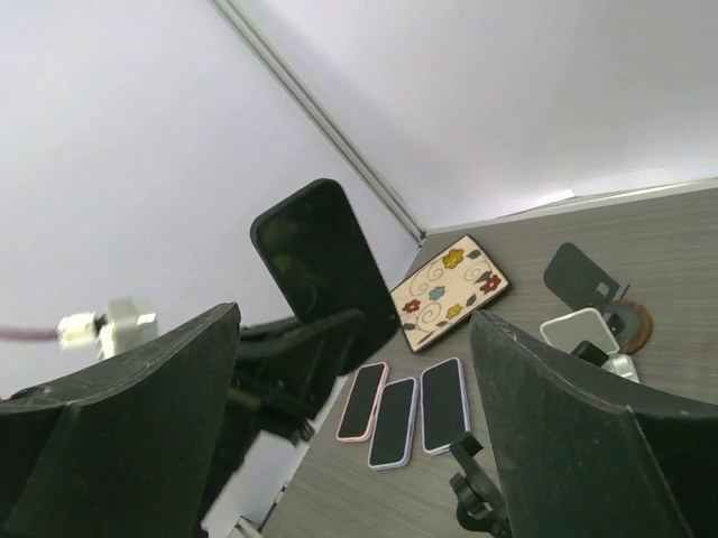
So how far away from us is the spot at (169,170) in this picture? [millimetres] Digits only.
754

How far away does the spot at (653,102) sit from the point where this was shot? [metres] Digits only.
0.610

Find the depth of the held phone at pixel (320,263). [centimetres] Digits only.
32.5

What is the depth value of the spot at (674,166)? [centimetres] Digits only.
66.8

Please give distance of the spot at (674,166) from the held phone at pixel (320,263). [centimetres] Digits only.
63.6

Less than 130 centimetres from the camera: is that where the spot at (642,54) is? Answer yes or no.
yes

